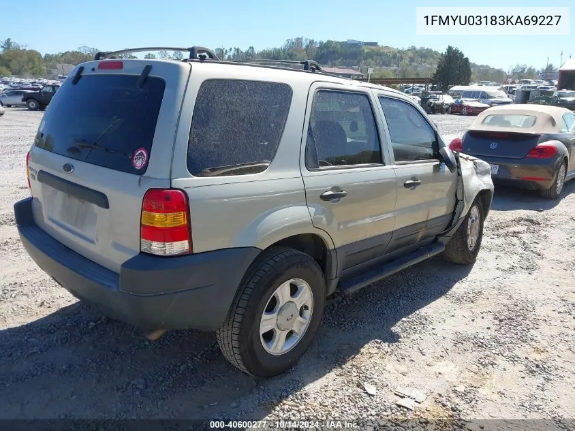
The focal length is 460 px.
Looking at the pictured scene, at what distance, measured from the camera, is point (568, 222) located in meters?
6.89

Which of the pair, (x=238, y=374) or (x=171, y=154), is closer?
(x=171, y=154)

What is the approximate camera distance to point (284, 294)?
9.48 feet

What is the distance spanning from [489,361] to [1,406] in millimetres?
3172

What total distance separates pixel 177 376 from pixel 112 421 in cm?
49

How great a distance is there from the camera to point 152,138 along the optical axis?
2.39 meters

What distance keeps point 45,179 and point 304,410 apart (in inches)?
87.9

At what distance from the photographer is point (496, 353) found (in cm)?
339

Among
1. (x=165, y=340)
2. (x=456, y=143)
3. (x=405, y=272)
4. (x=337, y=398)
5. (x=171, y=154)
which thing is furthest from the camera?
(x=456, y=143)

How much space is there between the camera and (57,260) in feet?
9.28

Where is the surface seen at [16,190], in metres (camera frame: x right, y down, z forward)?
(-4.29, -0.40, 7.19)

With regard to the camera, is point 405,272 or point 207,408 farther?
point 405,272

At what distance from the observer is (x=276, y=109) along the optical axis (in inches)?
112

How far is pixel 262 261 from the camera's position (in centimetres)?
273

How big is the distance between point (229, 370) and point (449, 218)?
105 inches

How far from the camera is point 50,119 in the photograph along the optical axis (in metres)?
3.21

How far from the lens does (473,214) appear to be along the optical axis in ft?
16.2

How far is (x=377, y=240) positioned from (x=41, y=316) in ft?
8.85

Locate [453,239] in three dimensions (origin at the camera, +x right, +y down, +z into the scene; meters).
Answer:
(1.75, 0.25, 4.81)

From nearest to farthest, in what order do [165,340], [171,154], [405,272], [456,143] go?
[171,154] → [165,340] → [405,272] → [456,143]

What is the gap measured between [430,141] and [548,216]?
420 cm

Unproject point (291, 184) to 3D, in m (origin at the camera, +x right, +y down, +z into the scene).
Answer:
(0.03, -0.19, 2.80)
